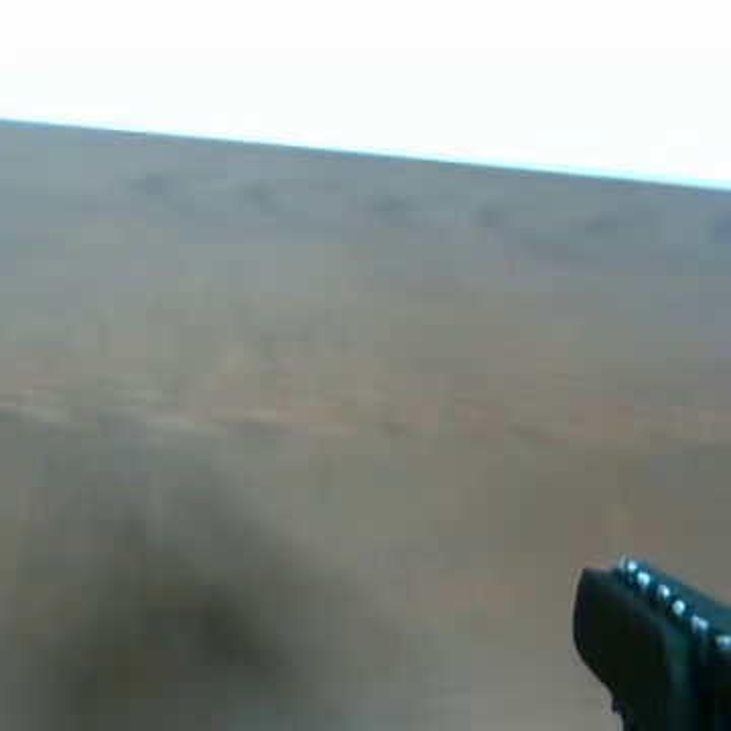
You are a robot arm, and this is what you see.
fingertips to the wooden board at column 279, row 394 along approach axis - 10.8in.
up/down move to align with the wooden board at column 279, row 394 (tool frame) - Down by 4.5in.
